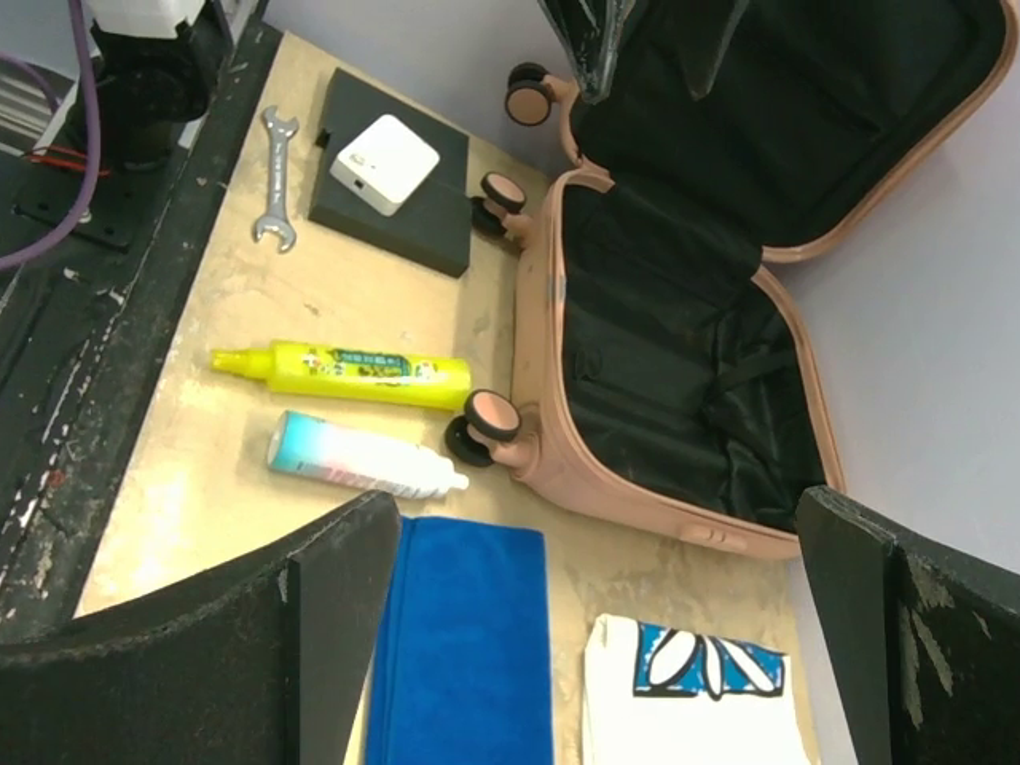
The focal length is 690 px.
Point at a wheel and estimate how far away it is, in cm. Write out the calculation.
Location: (488, 410)
Edges: (467, 398), (519, 433)
Size in pixels = sqrt((519 - 467)^2 + (433 - 398)^2) = 63 px
True size ≈ 5.4 cm
Distance from the camera = focal length * true size / size in pixels = 690 * 5.4 / 63 = 59.1 cm
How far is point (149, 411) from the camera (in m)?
0.488
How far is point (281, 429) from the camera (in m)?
0.506
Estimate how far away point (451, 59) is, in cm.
79.3
